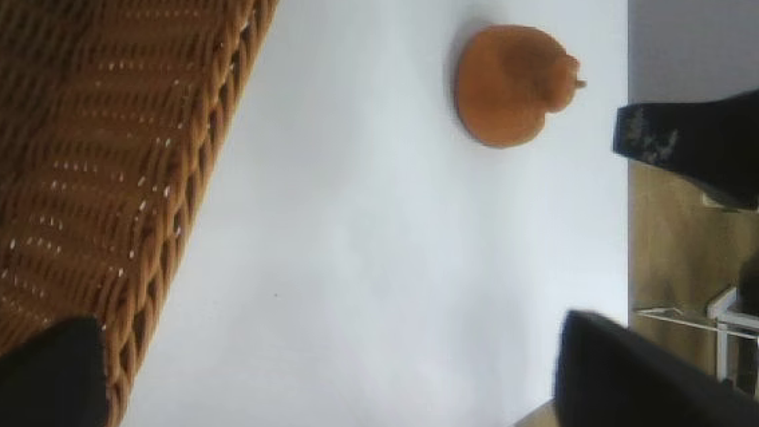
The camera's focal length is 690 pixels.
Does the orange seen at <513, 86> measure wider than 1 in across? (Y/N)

Y.

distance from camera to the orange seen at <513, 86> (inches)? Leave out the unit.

18.6

